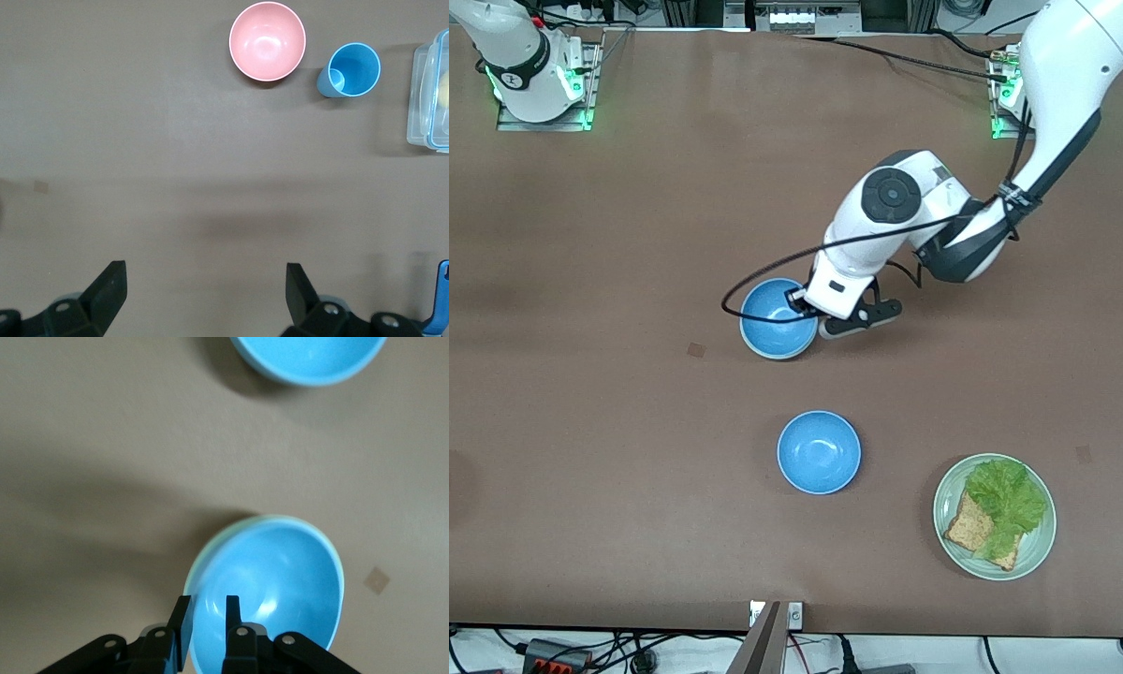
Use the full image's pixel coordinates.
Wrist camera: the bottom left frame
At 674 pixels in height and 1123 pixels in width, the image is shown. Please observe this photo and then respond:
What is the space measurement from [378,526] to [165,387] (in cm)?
25.5

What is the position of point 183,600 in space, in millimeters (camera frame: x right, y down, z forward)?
(-24, 52, 153)

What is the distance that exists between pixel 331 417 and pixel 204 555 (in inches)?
6.92

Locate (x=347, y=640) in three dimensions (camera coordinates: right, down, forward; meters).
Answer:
(0.141, 0.154, 0.313)

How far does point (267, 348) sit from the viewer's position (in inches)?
8.73

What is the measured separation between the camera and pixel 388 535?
29.9cm

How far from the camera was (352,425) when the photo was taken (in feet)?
0.868

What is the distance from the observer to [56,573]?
23.0 centimetres

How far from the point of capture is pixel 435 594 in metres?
0.330

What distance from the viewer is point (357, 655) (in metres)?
0.321

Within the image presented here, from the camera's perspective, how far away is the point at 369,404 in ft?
0.867

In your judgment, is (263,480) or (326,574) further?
(263,480)

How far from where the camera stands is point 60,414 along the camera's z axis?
20.8cm

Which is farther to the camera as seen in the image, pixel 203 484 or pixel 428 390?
pixel 428 390

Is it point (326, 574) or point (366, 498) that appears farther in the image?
point (366, 498)

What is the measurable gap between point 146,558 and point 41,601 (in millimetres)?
95

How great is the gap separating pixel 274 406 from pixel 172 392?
0.296 feet
